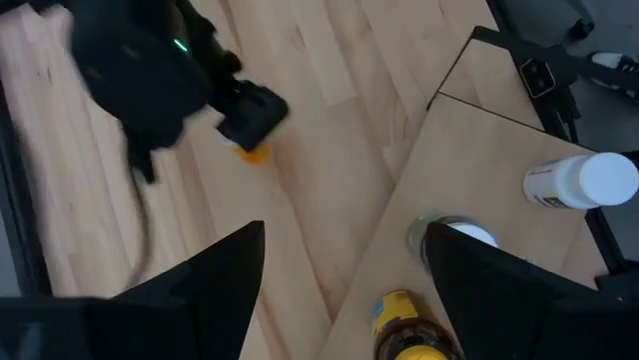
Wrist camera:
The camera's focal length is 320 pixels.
Along the approach vector, what's the offset from the TCP to the white cap at 609,174 (inches)? Digits only. 5.9
I'm aiming for the white cap at 609,174: left or right from here? right
